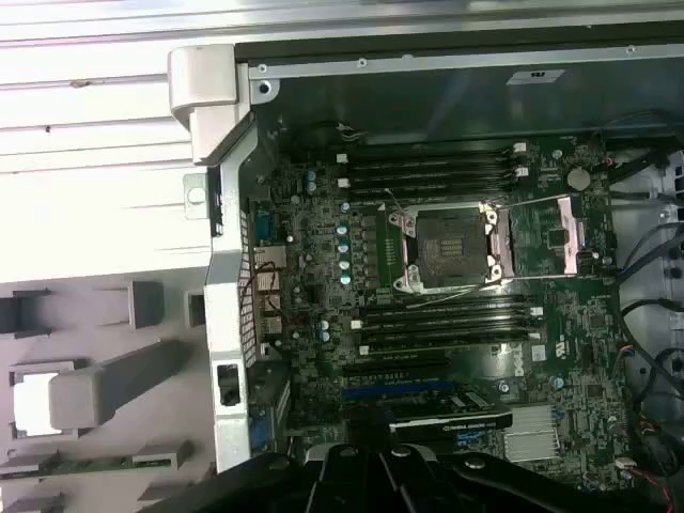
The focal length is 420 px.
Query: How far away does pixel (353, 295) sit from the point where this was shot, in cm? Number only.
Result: 35.8
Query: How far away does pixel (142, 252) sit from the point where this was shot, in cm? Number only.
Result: 37.1
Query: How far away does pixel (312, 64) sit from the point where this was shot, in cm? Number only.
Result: 21.0
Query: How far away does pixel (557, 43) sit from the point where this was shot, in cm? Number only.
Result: 21.6
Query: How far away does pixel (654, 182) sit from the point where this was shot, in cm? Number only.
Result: 38.5
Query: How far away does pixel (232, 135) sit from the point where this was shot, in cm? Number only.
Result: 21.5
